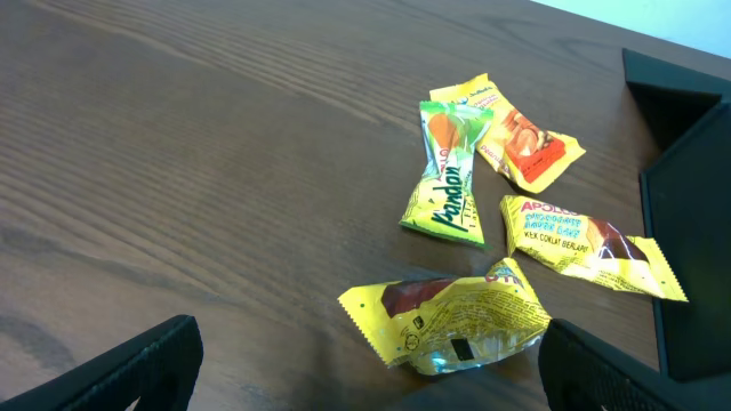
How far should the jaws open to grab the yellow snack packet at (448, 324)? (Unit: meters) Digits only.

0.045

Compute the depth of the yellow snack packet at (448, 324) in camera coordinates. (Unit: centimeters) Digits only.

18.1

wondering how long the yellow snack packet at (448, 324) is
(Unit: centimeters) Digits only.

9.1

